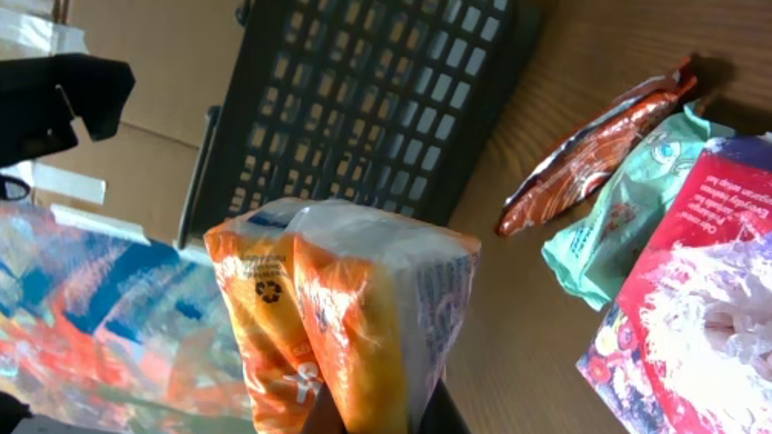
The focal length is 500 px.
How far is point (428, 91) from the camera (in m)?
0.51
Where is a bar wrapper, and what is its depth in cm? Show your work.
Position in the image: (575, 168)
Endpoints: (496, 231), (691, 75)
Size in pixels = √((691 - 496)² + (231 - 75)²) = 250 px
Actual size ≈ 16.5 cm
Distance = focal length × actual size / size in pixels = 500 × 16.5 / 250 = 33.0 cm
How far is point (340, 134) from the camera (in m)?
0.51
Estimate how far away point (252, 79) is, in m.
0.46
